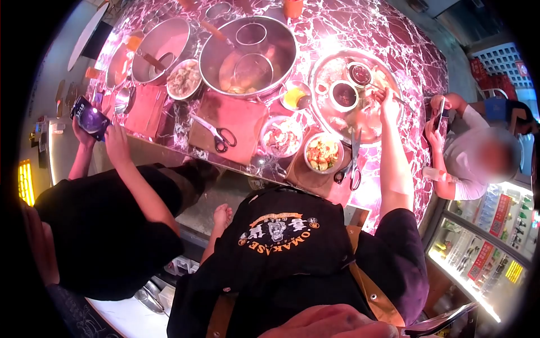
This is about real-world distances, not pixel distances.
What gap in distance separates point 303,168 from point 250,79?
0.458m

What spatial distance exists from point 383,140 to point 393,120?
7.2cm

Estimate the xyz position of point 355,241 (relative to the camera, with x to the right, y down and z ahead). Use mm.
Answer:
(120, 116, 255)

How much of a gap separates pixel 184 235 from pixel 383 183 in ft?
5.603

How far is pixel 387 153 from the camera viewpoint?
422mm

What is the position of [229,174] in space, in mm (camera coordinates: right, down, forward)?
(-480, 20, 1475)

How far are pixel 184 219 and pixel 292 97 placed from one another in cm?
159.3

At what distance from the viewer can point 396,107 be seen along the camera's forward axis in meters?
0.426

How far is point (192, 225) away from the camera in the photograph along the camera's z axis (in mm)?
1509

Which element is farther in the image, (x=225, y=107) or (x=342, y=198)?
(x=342, y=198)

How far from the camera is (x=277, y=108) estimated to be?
0.624m

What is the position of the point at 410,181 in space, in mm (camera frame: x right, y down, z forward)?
(332, 25, 363)

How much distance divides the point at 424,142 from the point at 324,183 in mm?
563

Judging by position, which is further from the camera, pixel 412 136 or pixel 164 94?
pixel 412 136

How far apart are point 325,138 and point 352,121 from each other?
184mm

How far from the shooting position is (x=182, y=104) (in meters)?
0.609

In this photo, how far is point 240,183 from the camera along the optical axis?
1.453m

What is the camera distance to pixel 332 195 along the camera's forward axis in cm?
65.9

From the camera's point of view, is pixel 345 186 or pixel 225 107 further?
pixel 345 186

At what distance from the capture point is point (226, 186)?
4.885 feet

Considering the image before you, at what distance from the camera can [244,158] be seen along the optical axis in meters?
0.642
